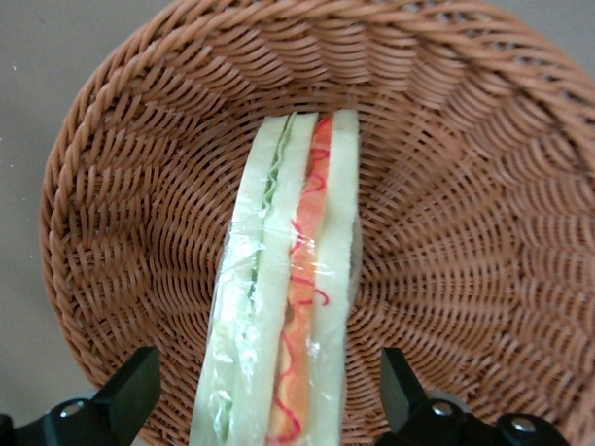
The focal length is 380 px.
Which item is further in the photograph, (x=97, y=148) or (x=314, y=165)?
(x=97, y=148)

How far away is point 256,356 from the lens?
12.8 centimetres

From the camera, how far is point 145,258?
0.787ft

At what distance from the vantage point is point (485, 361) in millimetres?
220

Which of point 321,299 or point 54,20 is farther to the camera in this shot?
point 54,20

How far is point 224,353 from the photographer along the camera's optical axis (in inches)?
5.22

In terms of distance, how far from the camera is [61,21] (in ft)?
0.701

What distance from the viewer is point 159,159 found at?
0.213 meters

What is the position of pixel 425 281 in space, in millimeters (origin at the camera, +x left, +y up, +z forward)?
(-73, -33, 212)

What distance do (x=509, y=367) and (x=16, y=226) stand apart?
0.332 meters

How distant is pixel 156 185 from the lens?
221 mm

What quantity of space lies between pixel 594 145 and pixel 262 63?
13.8cm

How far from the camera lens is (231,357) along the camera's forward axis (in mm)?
131

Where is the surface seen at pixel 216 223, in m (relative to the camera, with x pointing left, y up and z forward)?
(0.048, -0.001, 0.222)

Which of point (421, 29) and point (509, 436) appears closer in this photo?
point (509, 436)

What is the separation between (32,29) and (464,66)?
232mm

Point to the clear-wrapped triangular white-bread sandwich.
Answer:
(284, 286)

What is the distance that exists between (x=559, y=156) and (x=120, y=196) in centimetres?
21.3
